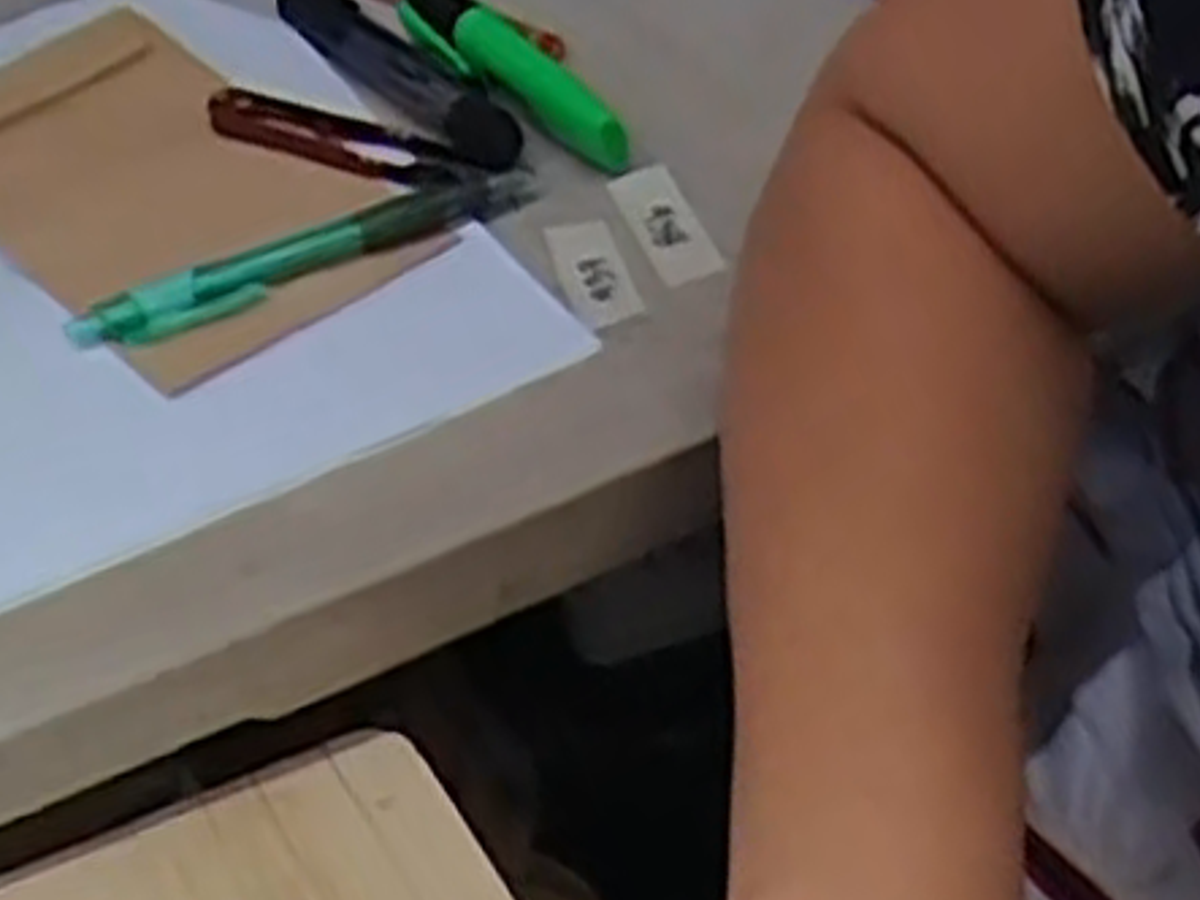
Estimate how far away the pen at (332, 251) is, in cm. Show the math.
Edge pixels: (72, 340), (529, 176)
True size across the view ≈ 13.9 cm
Size in the image = √((529 - 72)² + (340 - 176)²) = 486 px
Focal length ≈ 1670 px
Depth = focal length × true size / size in the image = 1670 × 13.9 / 486 = 47.8 cm
